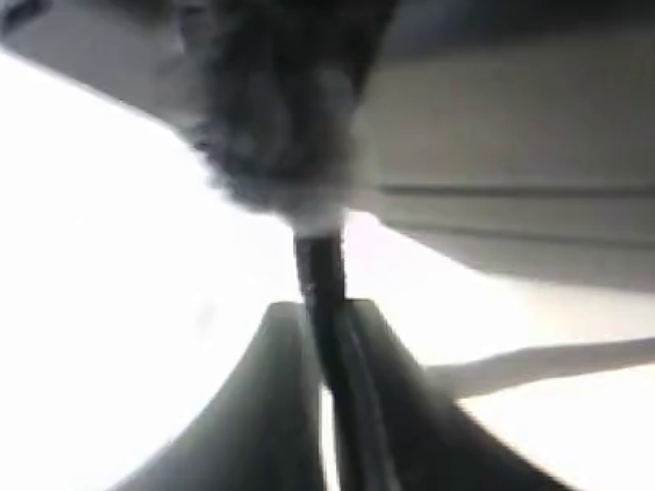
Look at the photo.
Depth of the point at (171,300) from the viewer? (in mm)

492 mm

Depth of the point at (282,271) from the viewer? (in mm)

459 mm

Depth of the point at (160,225) from the viewer? (in mm)

481 mm

